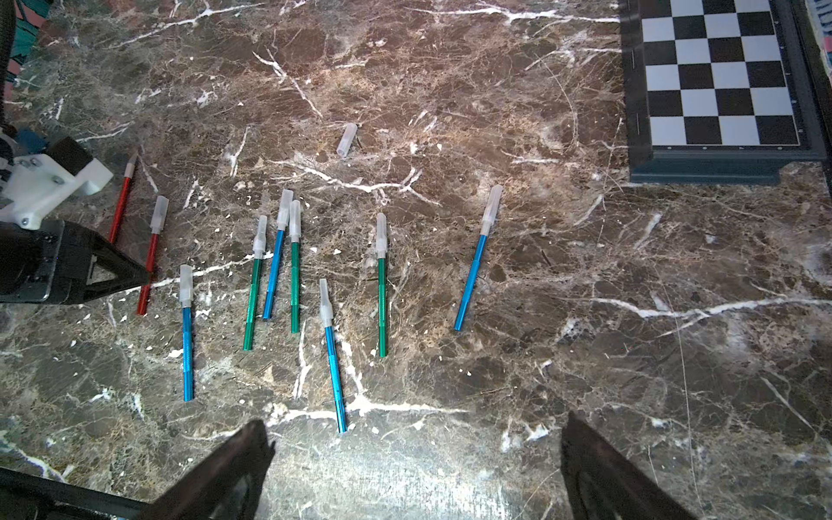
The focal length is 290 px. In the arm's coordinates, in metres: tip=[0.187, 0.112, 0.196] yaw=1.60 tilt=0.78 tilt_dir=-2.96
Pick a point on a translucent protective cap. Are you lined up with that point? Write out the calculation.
Translucent protective cap: at (489, 215)
Spot straight below the gripper: (444, 390)
Gap right in the picture ≈ 0.052 m
Gap up in the picture ≈ 0.159 m
Picture right, in the arm's axes = (cos(yaw), sin(yaw)) = (cos(1.60), sin(1.60)) = (-0.029, 1.000)
Picture up, in the arm's axes = (-sin(yaw), cos(yaw)) = (-1.000, -0.029)
Move = gap right × picture right + gap up × picture up = 0.052 × (-0.029, 1.000) + 0.159 × (-1.000, -0.029) = (-0.161, 0.047) m
Goal = tip + move = (0.187, 0.112) + (-0.161, 0.047) = (0.026, 0.159) m
Length of the move = √((-0.161)² + 0.047²) = 0.168 m
Lined up (within 0.02 m)? 0.168 ≥ 0.02, so no
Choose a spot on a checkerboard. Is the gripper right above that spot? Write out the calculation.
Checkerboard: at (720, 100)
Spot straight below the gripper: (444, 390)
Gap right in the picture ≈ 0.259 m
Gap up in the picture ≈ 0.236 m
Picture right, in the arm's axes = (cos(yaw), sin(yaw)) = (cos(1.60), sin(1.60)) = (-0.029, 1.000)
Picture up, in the arm's axes = (-sin(yaw), cos(yaw)) = (-1.000, -0.029)
Move = gap right × picture right + gap up × picture up = 0.259 × (-0.029, 1.000) + 0.236 × (-1.000, -0.029) = (-0.244, 0.252) m
Goal = tip + move = (0.187, 0.112) + (-0.244, 0.252) = (-0.057, 0.364) m
Length of the move = √((-0.244)² + 0.252²) = 0.351 m
Lined up (within 0.02 m)? 0.351 ≥ 0.02, so no
